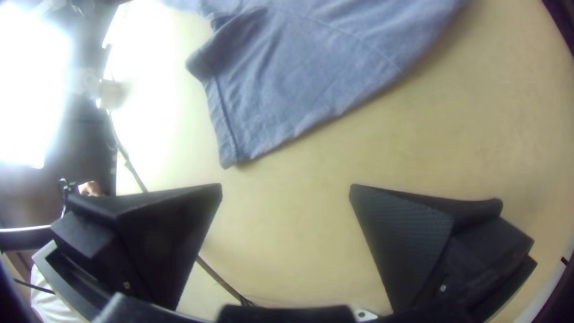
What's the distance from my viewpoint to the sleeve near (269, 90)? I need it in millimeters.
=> 196
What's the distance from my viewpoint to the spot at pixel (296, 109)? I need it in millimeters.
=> 184
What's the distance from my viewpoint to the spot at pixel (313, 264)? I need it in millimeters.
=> 175
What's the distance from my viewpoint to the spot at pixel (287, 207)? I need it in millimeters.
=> 187
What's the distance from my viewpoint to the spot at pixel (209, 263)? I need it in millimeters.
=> 236
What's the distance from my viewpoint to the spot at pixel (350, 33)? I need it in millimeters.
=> 163
